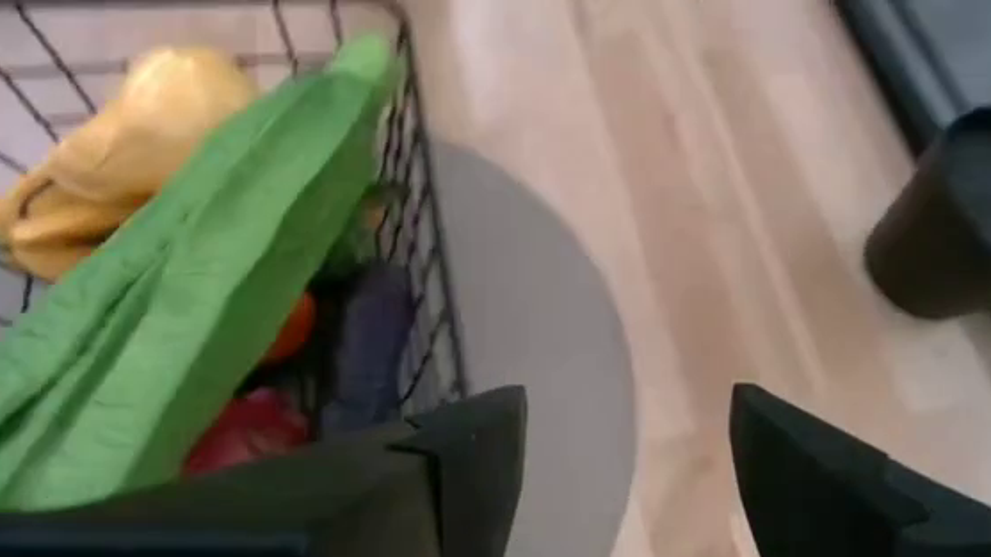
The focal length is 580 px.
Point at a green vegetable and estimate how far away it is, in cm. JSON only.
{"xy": [123, 363], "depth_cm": 18.1}
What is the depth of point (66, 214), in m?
0.250
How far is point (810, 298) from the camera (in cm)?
39.6
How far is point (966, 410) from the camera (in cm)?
38.5
